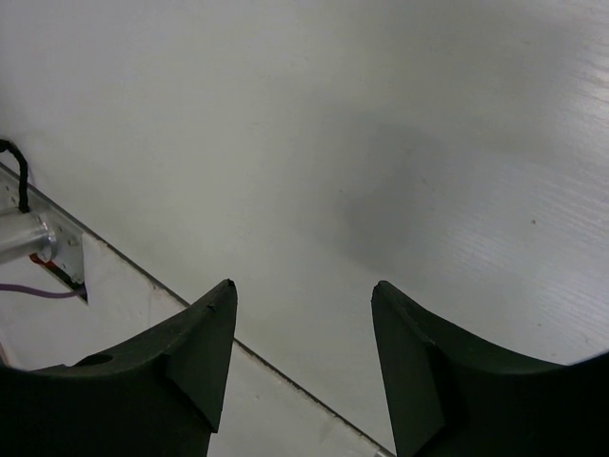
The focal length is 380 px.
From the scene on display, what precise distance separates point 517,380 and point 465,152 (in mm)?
186

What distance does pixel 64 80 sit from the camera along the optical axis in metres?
0.374

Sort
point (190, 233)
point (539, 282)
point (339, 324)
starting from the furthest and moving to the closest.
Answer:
point (190, 233) → point (339, 324) → point (539, 282)

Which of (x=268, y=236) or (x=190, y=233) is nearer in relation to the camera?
(x=268, y=236)

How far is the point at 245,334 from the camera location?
14.49 inches

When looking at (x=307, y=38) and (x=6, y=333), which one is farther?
(x=6, y=333)

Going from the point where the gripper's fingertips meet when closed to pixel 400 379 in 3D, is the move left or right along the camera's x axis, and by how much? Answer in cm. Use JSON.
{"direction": "right", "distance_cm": 2.8}

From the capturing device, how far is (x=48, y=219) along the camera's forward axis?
1.561 ft

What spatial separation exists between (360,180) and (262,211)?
0.091 meters

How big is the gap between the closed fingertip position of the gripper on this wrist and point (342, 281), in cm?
14.0

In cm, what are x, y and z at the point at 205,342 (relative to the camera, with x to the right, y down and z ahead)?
(-2.9, 3.0, 10.2)

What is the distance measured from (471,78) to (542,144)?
1.97 inches

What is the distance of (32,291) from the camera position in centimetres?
60.6

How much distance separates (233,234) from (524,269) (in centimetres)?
22.3

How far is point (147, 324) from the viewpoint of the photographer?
17.72 inches

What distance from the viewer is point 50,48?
14.44 inches

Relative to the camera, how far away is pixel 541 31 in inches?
6.89

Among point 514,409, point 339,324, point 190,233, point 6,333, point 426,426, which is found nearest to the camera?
point 514,409

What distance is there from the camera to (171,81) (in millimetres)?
302

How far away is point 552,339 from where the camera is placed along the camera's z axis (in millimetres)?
222

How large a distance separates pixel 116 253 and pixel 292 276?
0.251 m

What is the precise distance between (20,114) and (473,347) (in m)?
0.550

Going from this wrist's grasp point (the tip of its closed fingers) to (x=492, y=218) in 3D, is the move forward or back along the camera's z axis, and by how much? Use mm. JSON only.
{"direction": "forward", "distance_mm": 67}

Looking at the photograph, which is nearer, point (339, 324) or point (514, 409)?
point (514, 409)

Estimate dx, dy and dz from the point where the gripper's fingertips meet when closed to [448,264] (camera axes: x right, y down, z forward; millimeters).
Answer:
(90, -2, 89)

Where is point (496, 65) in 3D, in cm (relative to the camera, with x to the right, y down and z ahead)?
(9.4, -8.5, 18.9)

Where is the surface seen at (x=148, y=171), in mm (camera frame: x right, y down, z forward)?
(-155, -59, 357)
